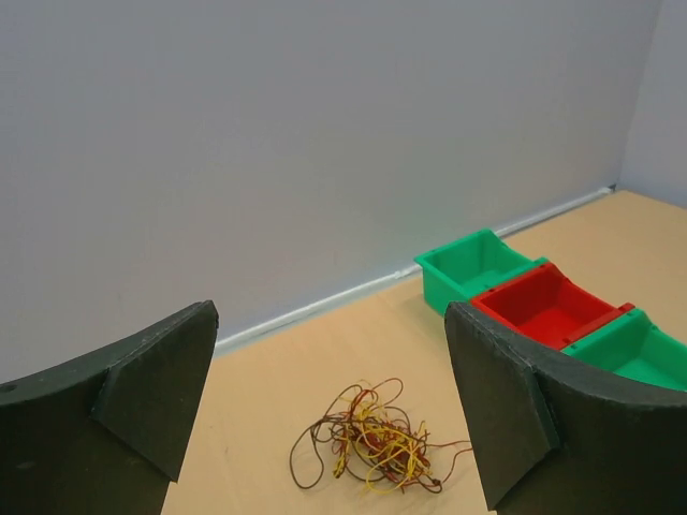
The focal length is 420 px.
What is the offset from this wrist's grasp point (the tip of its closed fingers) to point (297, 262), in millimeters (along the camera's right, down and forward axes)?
(-68, -18, 493)

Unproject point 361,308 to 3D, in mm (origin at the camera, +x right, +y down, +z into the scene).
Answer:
(23, 70, 659)

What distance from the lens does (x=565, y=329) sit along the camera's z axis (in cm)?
55.6

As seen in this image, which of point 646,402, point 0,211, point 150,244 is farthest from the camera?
point 150,244

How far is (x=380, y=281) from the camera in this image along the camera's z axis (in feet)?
2.360

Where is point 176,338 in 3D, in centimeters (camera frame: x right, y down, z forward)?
(-4.7, 2.1, 11.7)

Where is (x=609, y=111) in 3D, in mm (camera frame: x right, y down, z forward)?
(502, -291, 793)

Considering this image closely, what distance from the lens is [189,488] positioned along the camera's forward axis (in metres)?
0.441

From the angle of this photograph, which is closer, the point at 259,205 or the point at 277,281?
the point at 259,205

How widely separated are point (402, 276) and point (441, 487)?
37.5 cm

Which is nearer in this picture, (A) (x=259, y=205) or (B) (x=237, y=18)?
(B) (x=237, y=18)

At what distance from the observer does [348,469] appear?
436 mm

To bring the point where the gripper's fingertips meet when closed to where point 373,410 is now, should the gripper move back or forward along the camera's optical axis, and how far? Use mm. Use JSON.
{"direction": "forward", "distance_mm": 341}

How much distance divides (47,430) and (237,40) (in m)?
0.495

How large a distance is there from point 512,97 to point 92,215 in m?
0.634

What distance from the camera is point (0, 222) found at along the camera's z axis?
17.63 inches

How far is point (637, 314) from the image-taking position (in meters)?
0.463

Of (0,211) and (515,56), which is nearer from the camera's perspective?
(0,211)

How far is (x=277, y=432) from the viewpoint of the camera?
19.08 inches

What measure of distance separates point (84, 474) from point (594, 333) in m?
0.488

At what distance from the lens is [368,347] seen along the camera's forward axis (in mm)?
585

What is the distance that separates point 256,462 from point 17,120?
43.0 cm

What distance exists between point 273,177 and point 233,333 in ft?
0.817

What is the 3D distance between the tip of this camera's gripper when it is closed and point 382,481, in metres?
0.341

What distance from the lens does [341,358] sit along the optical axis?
571 mm

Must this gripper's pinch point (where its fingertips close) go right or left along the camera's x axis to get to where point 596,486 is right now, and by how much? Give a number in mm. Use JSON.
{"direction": "right", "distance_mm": 45}

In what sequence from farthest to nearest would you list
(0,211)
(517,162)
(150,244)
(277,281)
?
(517,162) → (277,281) → (150,244) → (0,211)
